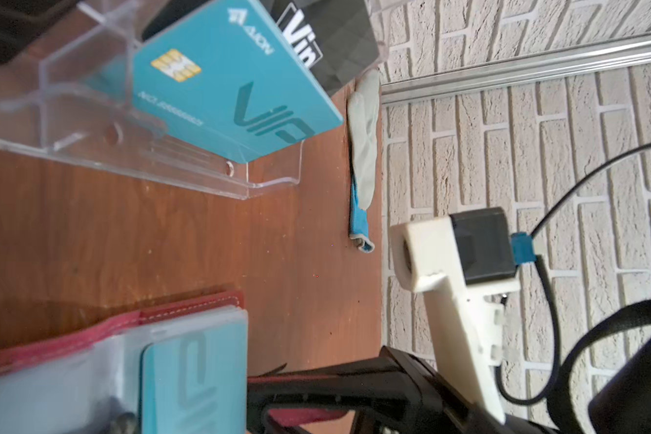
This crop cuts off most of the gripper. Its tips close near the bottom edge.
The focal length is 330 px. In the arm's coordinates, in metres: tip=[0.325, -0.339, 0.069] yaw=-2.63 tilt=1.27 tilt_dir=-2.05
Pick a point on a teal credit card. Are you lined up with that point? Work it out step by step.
Teal credit card: pixel (193, 371)
Spot straight below the gripper: (174, 406)
Offset right in the picture ≈ 0.009 m
Offset up in the picture ≈ 0.009 m
Picture right, in the arm's axes = (cos(yaw), sin(yaw)) = (cos(-2.63), sin(-2.63)) = (-0.872, -0.490)
Picture up, in the arm's axes = (-sin(yaw), cos(yaw)) = (0.490, -0.872)
Move = offset right × picture right + offset up × picture up = 0.009 × (-0.872, -0.490) + 0.009 × (0.490, -0.872) = (-0.003, -0.012) m
Goal = tip + move = (0.325, -0.339) + (-0.003, -0.012) = (0.322, -0.351) m
Length of the move = √((-0.003)² + (-0.012)²) = 0.012 m
Lined up (within 0.02 m)? 0.012 < 0.02, so yes
